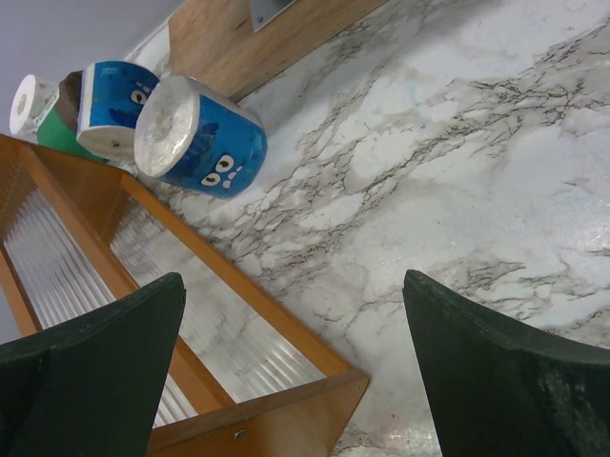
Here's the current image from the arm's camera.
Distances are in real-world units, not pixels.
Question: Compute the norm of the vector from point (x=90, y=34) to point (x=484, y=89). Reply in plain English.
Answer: Point (x=484, y=89) lies at a distance from point (x=90, y=34) of about 67.4 cm.

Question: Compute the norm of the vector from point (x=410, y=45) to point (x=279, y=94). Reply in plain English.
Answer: Point (x=279, y=94) lies at a distance from point (x=410, y=45) of about 15.9 cm.

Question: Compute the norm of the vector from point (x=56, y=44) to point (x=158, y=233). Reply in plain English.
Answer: Point (x=158, y=233) lies at a distance from point (x=56, y=44) of about 43.0 cm.

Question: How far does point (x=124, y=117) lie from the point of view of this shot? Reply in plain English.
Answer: From the lens, point (x=124, y=117) is about 48.5 cm away.

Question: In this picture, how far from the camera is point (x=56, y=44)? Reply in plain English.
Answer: Seen from the camera, point (x=56, y=44) lies at a depth of 66.0 cm.

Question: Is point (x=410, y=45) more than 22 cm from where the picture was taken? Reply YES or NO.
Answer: YES

